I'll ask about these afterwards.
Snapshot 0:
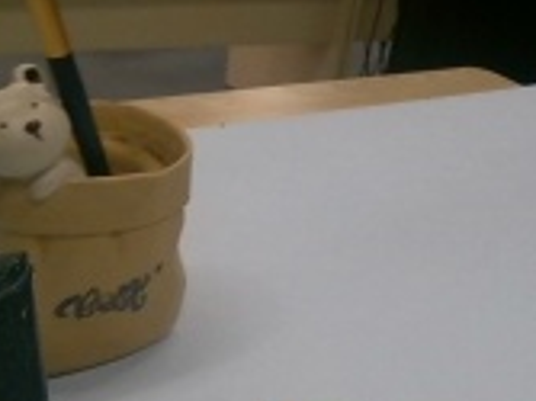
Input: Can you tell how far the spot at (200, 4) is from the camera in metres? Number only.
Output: 1.768
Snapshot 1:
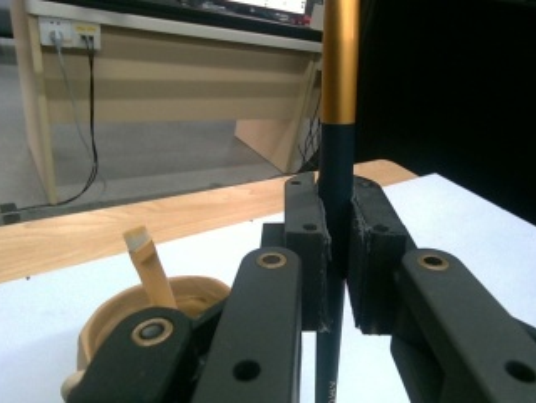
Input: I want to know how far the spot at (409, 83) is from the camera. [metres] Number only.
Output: 1.279
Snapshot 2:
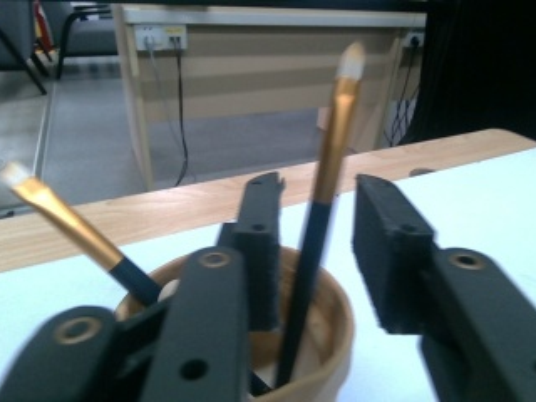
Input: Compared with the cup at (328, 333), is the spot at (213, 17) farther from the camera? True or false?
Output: True
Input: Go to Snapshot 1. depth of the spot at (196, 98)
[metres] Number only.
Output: 1.596
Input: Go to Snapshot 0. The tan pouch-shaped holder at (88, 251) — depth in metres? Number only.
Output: 0.226
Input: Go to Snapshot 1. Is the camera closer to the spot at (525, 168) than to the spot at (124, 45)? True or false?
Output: True
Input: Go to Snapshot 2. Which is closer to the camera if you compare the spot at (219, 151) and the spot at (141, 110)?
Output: spot at (141, 110)
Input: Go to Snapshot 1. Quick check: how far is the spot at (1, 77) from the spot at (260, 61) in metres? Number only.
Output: 2.127
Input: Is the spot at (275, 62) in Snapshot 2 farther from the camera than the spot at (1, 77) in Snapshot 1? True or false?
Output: False
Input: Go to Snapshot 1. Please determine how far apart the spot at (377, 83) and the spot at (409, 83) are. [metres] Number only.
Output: 0.144
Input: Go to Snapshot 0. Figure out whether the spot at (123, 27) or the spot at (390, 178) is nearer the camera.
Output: spot at (390, 178)
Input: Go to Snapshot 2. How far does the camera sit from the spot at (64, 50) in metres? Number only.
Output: 3.293
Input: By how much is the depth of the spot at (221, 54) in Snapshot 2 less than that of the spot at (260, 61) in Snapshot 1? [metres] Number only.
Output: 0.259
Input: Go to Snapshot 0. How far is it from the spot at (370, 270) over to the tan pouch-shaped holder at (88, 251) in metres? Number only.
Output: 0.158
